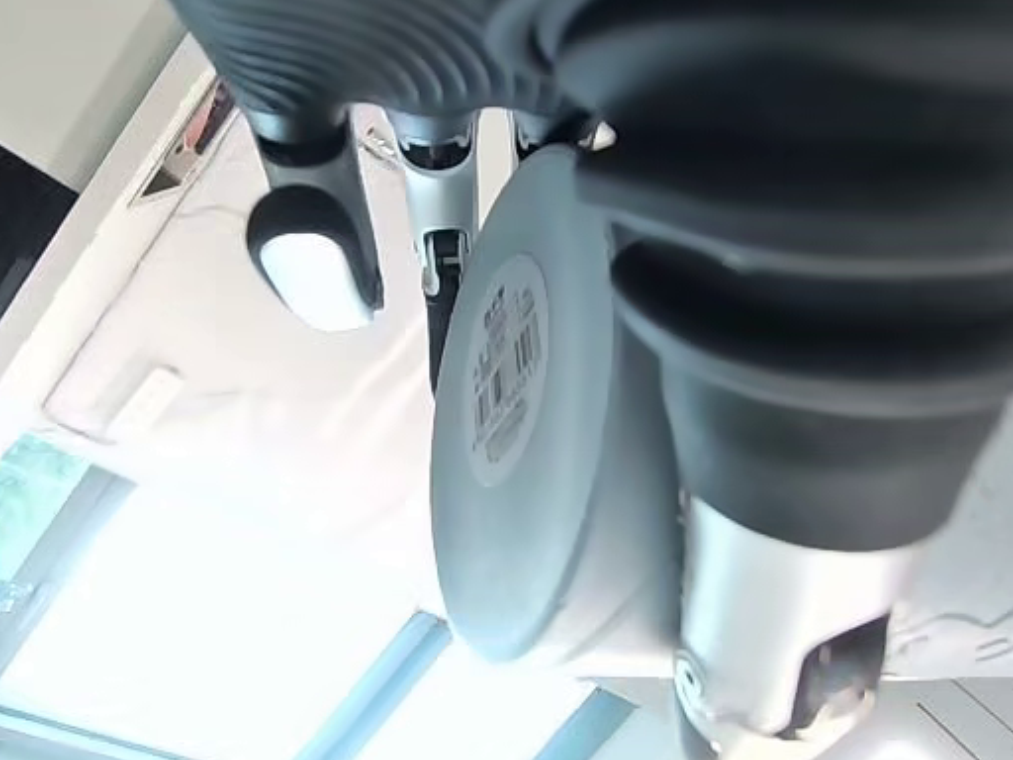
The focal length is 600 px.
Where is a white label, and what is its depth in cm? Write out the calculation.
Location: (507, 357)
Edges: (491, 486), (520, 256)
Size in pixels = sqrt((520 - 491)^2 + (486 - 256)^2) = 232 px
Real size ≈ 4.0 cm
Distance = focal length * real size / size in pixels = 600 * 4.0 / 232 = 10.3 cm
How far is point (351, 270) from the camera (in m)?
0.121
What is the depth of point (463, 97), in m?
0.077
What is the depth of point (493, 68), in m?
0.070
